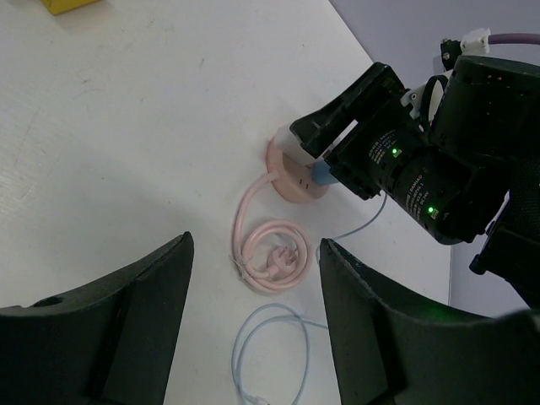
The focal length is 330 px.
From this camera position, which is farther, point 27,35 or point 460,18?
point 460,18

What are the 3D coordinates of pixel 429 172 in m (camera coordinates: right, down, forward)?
(0.111, -0.022, 0.228)

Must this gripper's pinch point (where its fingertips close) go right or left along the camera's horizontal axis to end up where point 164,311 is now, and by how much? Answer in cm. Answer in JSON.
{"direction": "left", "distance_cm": 2.9}

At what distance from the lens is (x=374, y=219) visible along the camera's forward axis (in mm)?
579

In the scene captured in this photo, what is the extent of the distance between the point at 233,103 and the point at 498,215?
0.30 m

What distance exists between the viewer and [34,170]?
0.25 meters

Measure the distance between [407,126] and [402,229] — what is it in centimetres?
41.5

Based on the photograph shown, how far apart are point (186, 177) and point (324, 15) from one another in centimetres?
41.8

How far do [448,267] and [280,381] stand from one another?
570 millimetres

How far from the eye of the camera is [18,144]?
0.819 ft

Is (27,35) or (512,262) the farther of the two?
(27,35)

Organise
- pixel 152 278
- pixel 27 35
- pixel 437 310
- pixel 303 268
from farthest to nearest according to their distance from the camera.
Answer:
pixel 303 268, pixel 27 35, pixel 152 278, pixel 437 310

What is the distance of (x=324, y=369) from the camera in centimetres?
44.2

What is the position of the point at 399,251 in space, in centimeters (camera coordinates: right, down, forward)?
(24.9, 9.0, 62.8)

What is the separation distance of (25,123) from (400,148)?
0.958 ft

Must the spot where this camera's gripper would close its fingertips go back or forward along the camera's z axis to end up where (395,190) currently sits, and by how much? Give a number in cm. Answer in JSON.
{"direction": "forward", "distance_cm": 10.7}

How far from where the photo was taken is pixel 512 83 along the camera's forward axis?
0.18 m

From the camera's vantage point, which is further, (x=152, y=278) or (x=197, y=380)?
(x=197, y=380)

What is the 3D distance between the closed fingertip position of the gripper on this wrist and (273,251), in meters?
0.25

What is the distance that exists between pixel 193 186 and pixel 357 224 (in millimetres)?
303

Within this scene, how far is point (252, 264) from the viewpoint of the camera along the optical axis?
0.38 meters

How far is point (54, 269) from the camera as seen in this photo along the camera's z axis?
0.833ft

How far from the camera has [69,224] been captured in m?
0.27

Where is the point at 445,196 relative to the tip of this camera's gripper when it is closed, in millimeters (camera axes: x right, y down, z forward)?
(122, -23, 66)

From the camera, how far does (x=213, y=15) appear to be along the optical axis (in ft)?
1.31

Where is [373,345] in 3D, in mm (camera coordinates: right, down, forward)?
(24, 32, 75)

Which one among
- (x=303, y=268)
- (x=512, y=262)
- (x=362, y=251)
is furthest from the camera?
(x=362, y=251)
